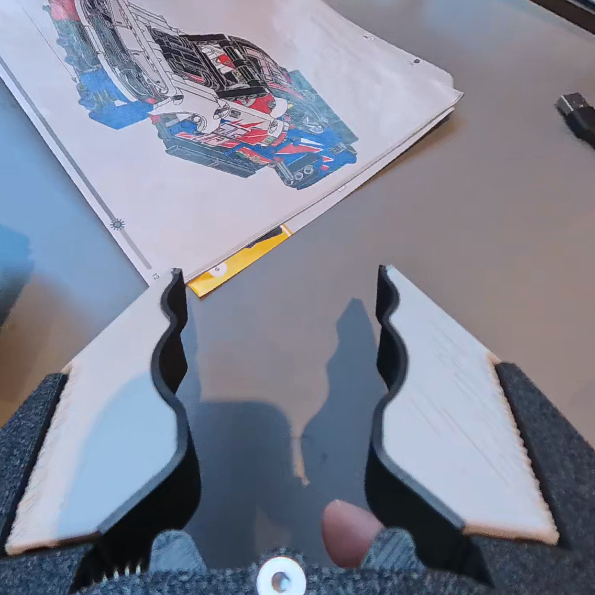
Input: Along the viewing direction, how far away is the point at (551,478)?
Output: 2.7 inches.
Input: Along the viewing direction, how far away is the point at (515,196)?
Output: 8.7 inches.
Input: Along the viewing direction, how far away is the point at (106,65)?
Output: 9.2 inches.
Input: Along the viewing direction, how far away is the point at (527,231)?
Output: 8.3 inches.
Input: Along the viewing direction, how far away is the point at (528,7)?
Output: 11.6 inches.
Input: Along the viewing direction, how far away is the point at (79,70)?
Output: 9.0 inches.
